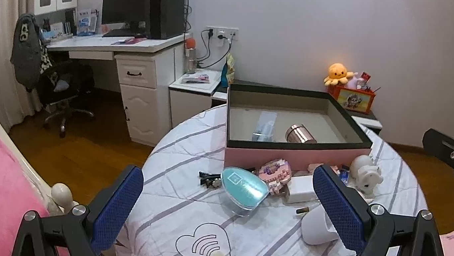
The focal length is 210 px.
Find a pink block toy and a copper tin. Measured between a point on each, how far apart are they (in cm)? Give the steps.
Pink block toy: at (276, 171), depth ~ 28.8 cm
Copper tin: at (300, 135), depth ~ 35.7 cm
Offset across the image ~ 7.5 cm
Depth offset = 35.7 - 28.8 = 6.9 cm
Total distance = sqrt(offset across the image**2 + depth offset**2) = sqrt(7.5**2 + 6.9**2) = 10.2 cm
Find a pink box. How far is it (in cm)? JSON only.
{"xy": [264, 156], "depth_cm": 32.1}
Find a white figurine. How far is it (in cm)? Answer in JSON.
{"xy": [368, 176], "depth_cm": 26.5}
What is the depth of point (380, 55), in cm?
121.7
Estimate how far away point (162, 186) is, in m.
0.281
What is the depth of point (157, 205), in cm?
24.9
